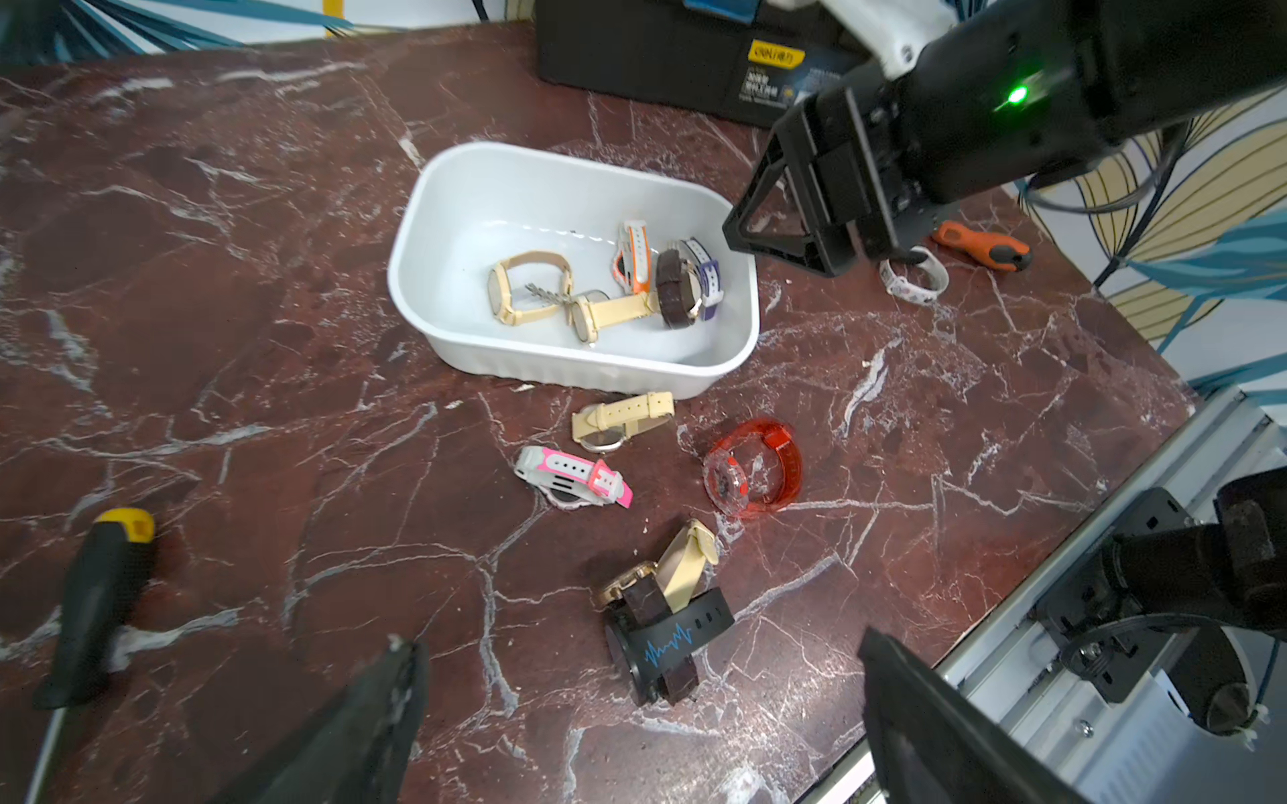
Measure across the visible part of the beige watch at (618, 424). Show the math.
Actual size: about 7.3 cm
Edges: (572, 434), (674, 413)
Size in the image = sqrt((674 - 572)^2 + (434 - 413)^2) = 104 px
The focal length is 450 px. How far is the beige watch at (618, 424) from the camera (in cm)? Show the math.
Depth = focal length * actual size / size in the image = 450 * 7.3 / 104 = 31.6 cm
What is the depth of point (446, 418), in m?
0.315
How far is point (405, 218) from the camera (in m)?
0.295
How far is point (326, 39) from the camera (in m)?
0.441
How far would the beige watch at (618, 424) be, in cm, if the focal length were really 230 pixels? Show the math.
Depth = focal length * actual size / size in the image = 230 * 7.3 / 104 = 16.1 cm
